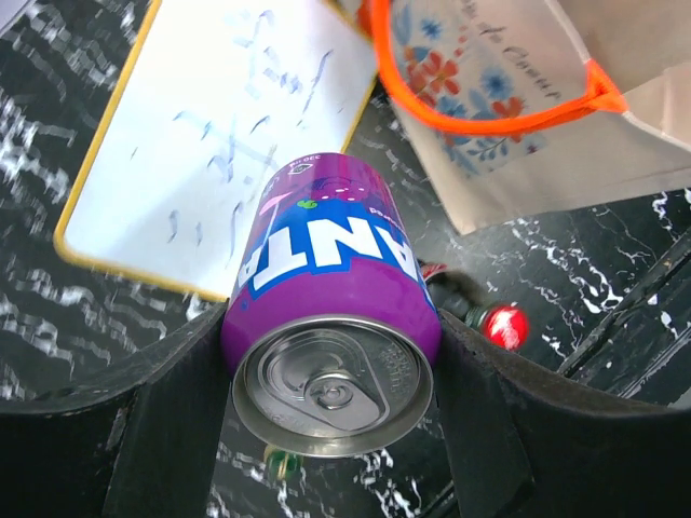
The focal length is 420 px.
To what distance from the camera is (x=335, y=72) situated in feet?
1.348

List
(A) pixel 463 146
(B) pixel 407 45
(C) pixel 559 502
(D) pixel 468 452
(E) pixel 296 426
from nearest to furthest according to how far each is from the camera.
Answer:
(C) pixel 559 502, (D) pixel 468 452, (E) pixel 296 426, (B) pixel 407 45, (A) pixel 463 146

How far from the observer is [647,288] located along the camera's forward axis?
509mm

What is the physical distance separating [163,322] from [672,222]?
60.7 centimetres

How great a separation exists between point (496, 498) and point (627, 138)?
0.861ft

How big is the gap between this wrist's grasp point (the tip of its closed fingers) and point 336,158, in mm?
68

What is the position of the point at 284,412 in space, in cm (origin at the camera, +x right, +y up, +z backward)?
(-1.5, -4.2, -11.8)

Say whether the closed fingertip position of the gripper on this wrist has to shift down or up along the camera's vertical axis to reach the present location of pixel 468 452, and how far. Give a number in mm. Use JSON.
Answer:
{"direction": "down", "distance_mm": 26}

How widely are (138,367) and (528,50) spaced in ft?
0.911

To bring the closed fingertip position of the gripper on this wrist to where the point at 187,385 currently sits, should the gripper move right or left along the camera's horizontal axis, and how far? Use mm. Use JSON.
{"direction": "left", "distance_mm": 32}

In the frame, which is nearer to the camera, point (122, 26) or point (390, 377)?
point (390, 377)

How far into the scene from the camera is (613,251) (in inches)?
19.69

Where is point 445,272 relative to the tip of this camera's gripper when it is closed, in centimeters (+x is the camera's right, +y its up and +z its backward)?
(8.8, 1.0, -18.8)

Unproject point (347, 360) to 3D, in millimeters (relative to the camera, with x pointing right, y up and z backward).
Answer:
(2, -25, -108)

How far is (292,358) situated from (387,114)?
415 millimetres

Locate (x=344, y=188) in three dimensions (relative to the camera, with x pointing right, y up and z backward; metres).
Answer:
(0.003, 0.026, -0.150)

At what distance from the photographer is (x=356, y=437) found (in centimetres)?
12.4

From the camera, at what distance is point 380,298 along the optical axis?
0.342 feet

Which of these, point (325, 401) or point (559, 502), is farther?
point (325, 401)

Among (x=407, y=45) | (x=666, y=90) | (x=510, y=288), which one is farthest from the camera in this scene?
(x=510, y=288)

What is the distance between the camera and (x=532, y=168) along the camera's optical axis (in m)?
0.349

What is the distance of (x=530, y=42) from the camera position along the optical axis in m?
0.253

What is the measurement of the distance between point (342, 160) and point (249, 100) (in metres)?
0.232

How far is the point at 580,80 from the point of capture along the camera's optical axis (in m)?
0.243

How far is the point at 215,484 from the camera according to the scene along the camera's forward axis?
0.482 metres

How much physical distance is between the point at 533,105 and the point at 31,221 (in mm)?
494

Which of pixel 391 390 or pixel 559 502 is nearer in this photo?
pixel 559 502
